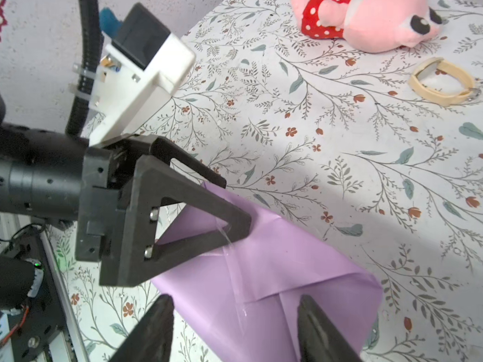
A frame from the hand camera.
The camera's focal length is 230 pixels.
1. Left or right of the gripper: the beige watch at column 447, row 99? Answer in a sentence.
To center on the beige watch at column 447, row 99, the arm must translate right.
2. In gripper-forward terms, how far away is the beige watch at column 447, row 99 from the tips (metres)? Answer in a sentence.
The forward distance from the fingertips along the gripper's axis to the beige watch at column 447, row 99 is 0.226 metres.
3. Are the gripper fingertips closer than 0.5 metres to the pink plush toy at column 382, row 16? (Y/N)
Y
